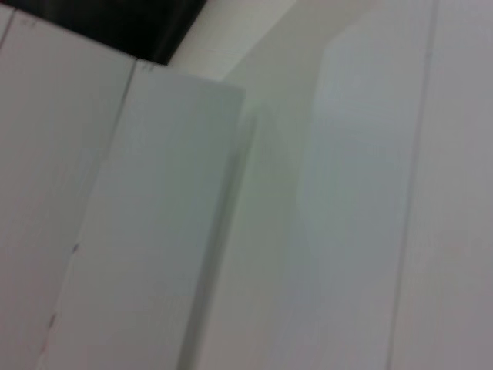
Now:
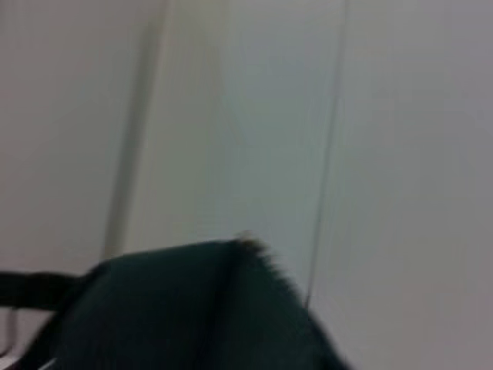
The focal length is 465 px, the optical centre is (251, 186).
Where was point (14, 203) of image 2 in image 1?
[100, 325]
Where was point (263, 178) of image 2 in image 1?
[333, 322]
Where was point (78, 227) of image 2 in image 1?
[157, 351]
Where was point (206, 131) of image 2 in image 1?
[279, 263]
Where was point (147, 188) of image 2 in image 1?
[223, 314]
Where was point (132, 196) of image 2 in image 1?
[209, 320]
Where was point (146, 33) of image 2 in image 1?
[230, 165]
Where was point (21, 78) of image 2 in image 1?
[119, 208]
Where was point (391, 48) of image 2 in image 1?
[459, 204]
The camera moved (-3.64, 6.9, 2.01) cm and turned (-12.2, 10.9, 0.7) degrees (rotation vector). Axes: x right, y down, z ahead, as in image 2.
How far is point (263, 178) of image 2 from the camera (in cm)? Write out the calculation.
In image 1: (333, 322)
Lens distortion: small
Without the rotation = (333, 322) rotated by (12.2, -10.9, -0.7) degrees = (243, 217)
Parallax in y = 217 − 178 = 39 px
Pixels from centre = 217 − 186 = 31 px
Depth = (focal length × move down − pixels from centre × move ahead) / parallax = (465 × 6.9 − 31 × 2.01) / 39 = (3208.5 − 62.31) / 39 = 3146.19 / 39 = 80.7 cm
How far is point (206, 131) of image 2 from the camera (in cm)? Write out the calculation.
In image 1: (279, 263)
Lens distortion: small
Without the rotation = (279, 263) rotated by (12.2, -10.9, -0.7) degrees = (190, 163)
Parallax in y = 163 − 131 = 32 px
Pixels from centre = 163 − 186 = -23 px
Depth = (focal length × move down − pixels from centre × move ahead) / parallax = (465 × 6.9 − (-23) × 2.01) / 32 = (3208.5 − (-46.23)) / 32 = 3254.73 / 32 = 101.7 cm
